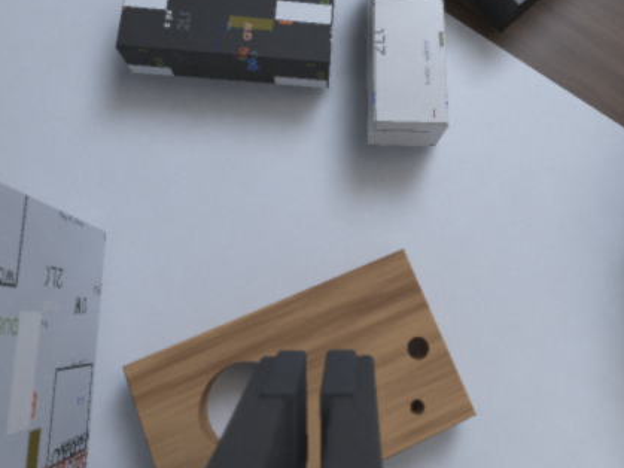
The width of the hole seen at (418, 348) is 0.007 m.
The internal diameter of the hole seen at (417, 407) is 0.005 m.
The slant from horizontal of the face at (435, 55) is 1 degree.
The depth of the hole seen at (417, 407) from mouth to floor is 0.008 m.
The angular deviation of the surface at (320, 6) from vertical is 90 degrees.
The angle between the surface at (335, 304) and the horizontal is 0 degrees.
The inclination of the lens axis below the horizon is 81 degrees.
